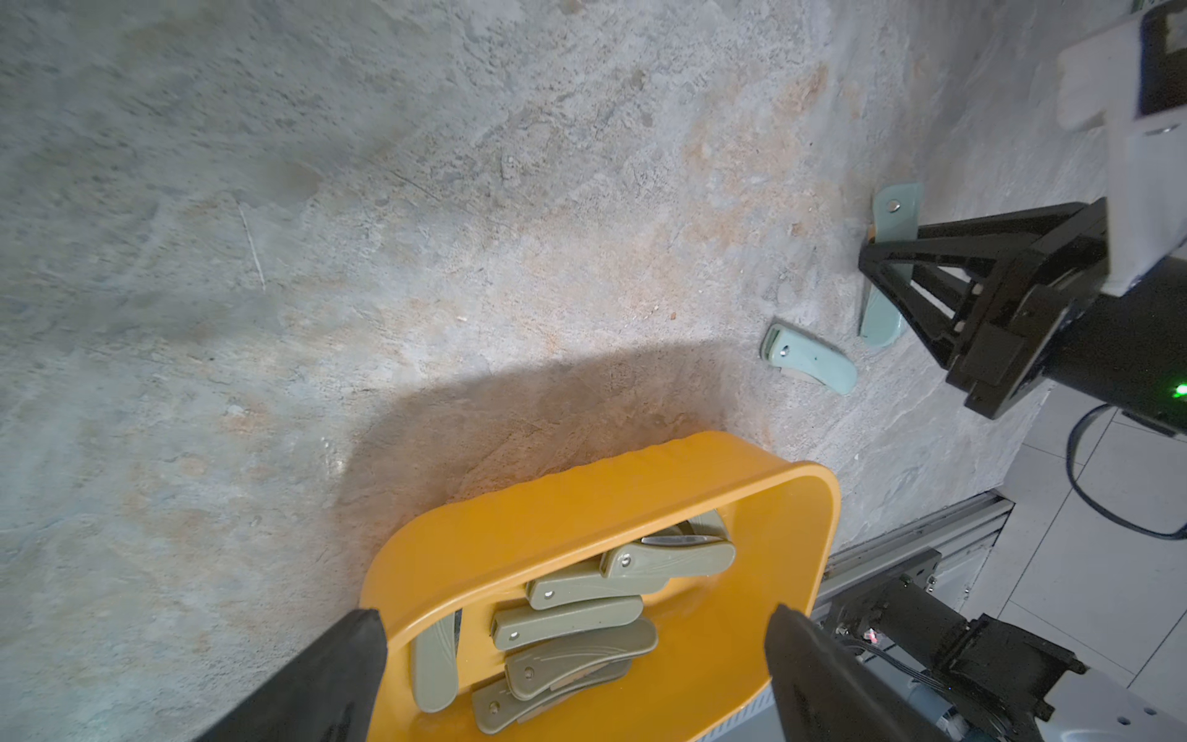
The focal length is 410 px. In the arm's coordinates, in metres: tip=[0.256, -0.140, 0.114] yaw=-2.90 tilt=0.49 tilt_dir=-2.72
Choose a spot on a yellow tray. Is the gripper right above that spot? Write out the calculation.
Yellow tray: pixel (463, 558)
Going straight down, the gripper lands at: (466, 430)
Error right in the picture ≈ -0.014 m
Error up in the picture ≈ -0.021 m
Picture right, in the arm's axes = (cos(yaw), sin(yaw)) = (cos(-2.90), sin(-2.90)) = (-0.971, -0.239)
Picture up, in the arm's axes = (-sin(yaw), cos(yaw)) = (0.239, -0.971)
Move = error right × picture right + error up × picture up = -0.014 × (-0.971, -0.239) + (-0.021) × (0.239, -0.971) = (0.009, 0.024) m
Target = tip + move = (0.256, -0.140) + (0.009, 0.024) = (0.265, -0.116) m
Length of the move = √(0.009² + 0.024²) = 0.026 m
Lined up (within 0.02 m)? 0.026 ≥ 0.02, so no
